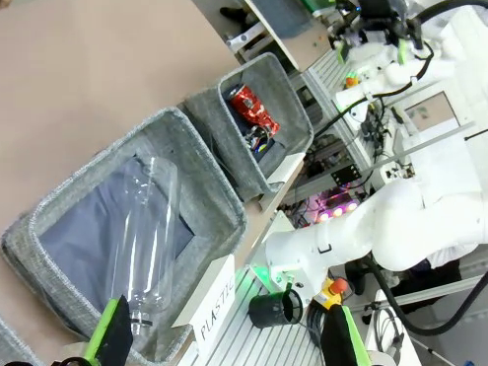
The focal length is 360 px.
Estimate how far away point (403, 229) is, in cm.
63.1
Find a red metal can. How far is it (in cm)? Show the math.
Position in the image: (242, 99)
Endpoints: (232, 89), (275, 133)
Apparent size = √((275 − 232)² + (133 − 89)²) = 62 px
Physical size ≈ 13.5 cm
Distance from the camera = focal length × physical size / apparent size = 360 × 13.5 / 62 = 78.4 cm
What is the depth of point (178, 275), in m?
0.523
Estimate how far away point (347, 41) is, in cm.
46.5
